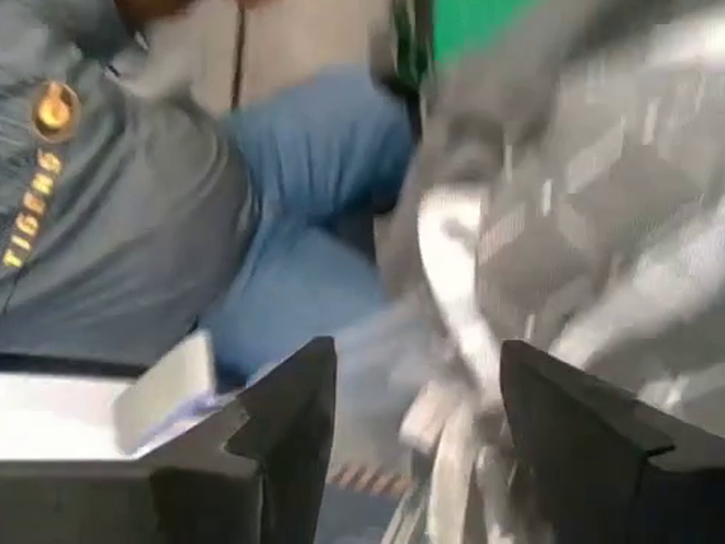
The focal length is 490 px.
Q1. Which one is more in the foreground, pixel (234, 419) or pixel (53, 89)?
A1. Pixel (234, 419).

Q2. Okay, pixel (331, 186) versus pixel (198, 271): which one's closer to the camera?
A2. Pixel (198, 271).

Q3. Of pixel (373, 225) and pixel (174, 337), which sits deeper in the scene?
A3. Pixel (373, 225).

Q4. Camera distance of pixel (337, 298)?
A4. 0.808 meters.

